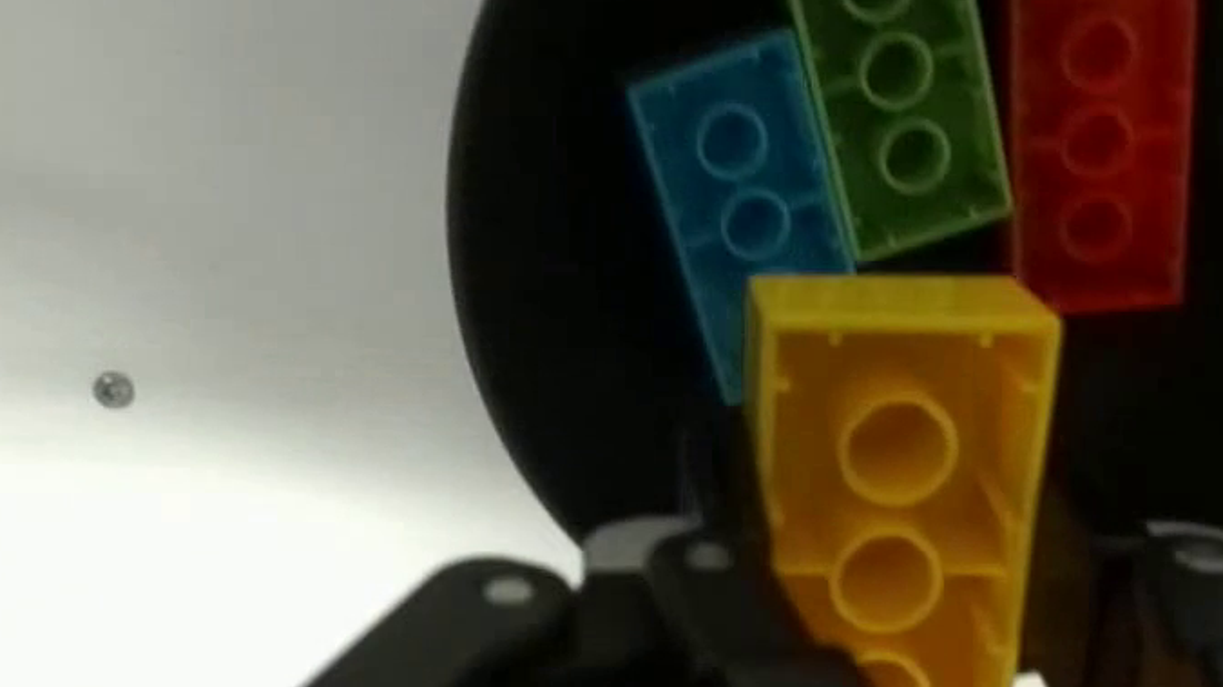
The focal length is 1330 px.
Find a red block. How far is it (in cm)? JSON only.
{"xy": [1104, 129], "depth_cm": 23.2}
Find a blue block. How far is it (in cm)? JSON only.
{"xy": [734, 160], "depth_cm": 22.8}
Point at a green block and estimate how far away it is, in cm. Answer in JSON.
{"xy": [895, 58], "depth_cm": 22.9}
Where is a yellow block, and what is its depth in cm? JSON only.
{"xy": [895, 392], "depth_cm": 14.9}
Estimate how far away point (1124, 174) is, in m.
0.23
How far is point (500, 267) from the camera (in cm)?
22.7
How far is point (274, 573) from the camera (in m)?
0.30
